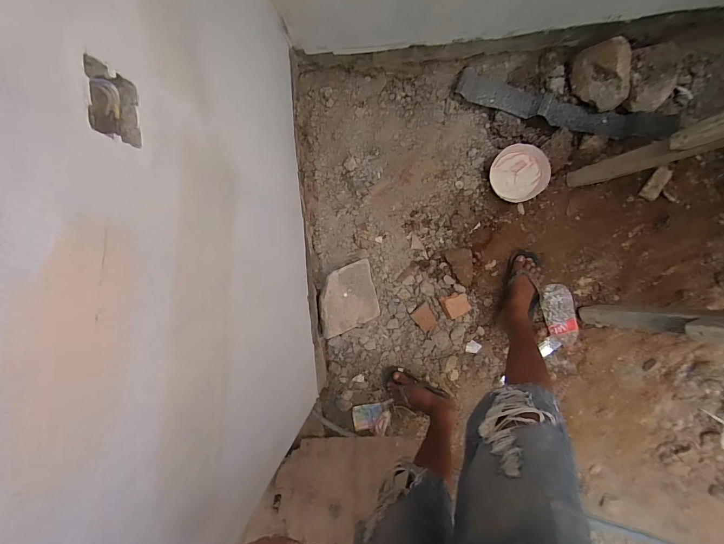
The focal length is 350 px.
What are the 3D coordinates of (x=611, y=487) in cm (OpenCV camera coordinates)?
(82.1, 70.7, 115.1)

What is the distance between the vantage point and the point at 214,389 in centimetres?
46.9

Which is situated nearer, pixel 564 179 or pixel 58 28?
pixel 58 28

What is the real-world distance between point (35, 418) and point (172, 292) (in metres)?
0.178

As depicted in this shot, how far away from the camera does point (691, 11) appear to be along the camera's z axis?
1.004 metres

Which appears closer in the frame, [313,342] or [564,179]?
[313,342]

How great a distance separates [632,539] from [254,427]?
1.362 metres

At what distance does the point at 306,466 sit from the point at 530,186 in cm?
113.7

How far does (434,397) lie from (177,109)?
3.378 feet

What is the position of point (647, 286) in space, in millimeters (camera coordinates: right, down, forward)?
(871, 45, 1066)

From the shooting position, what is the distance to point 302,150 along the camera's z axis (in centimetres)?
115.8

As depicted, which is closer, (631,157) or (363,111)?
(631,157)

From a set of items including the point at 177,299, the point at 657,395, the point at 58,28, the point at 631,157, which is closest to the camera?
the point at 58,28

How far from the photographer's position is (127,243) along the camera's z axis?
0.334m

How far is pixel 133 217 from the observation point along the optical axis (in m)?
0.345

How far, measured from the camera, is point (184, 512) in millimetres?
387

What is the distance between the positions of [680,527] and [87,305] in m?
1.739

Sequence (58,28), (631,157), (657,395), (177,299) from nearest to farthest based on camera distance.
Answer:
(58,28), (177,299), (631,157), (657,395)

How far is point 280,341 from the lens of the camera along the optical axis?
0.740 meters

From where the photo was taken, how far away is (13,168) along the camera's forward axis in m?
0.233

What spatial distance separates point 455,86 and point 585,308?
82.7 cm

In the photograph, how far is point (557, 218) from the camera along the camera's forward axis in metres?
1.111

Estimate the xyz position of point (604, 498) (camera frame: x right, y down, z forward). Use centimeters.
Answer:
(80.2, 75.0, 115.9)
